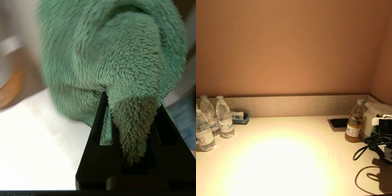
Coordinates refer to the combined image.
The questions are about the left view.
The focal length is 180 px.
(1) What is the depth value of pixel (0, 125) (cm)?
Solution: 21 centimetres
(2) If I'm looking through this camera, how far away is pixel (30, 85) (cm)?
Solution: 22 centimetres
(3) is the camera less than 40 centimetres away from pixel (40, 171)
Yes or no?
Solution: yes
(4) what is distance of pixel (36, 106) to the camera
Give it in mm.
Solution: 219 millimetres
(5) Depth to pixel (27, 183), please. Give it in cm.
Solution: 18 centimetres
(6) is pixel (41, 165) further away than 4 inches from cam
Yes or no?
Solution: yes
